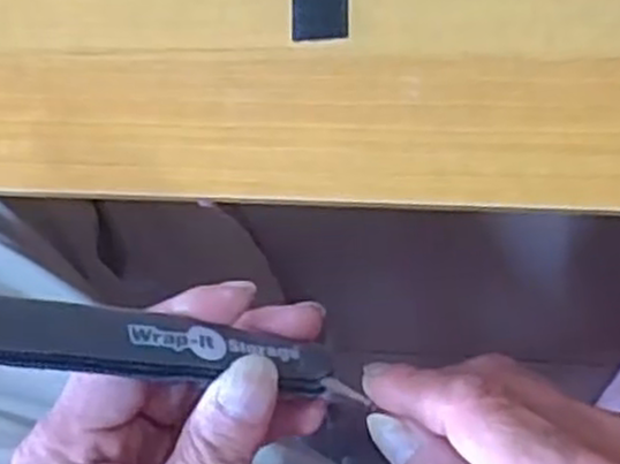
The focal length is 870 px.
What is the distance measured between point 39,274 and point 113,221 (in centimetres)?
13.1

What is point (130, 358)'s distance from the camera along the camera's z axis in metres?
0.248

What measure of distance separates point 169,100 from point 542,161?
0.129m

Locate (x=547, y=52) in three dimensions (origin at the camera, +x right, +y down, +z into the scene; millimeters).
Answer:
(79, -60, 289)

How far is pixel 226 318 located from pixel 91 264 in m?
0.190

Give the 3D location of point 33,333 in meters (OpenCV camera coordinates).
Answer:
(-0.074, 0.027, 0.235)

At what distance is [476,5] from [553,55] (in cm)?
3.1

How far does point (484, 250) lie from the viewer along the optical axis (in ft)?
2.758

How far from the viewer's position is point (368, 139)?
0.965 ft

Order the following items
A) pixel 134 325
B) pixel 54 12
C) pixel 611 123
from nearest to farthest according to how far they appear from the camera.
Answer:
pixel 134 325
pixel 611 123
pixel 54 12

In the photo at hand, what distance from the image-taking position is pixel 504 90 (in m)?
0.289

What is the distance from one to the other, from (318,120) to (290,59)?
0.024m

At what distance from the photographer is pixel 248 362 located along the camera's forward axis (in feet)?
0.828

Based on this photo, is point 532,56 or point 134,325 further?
point 532,56

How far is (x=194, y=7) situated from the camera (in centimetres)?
30.7

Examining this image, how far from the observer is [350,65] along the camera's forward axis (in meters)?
0.296

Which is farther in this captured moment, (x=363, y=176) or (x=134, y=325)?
(x=363, y=176)

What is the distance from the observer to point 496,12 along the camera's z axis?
291 mm

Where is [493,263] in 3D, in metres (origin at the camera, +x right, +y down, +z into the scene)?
(0.177, 0.030, 0.839)

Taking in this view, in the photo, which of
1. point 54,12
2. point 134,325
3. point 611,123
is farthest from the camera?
point 54,12

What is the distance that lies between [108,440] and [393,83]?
146mm

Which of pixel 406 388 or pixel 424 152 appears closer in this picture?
pixel 406 388

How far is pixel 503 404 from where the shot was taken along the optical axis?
24.3cm
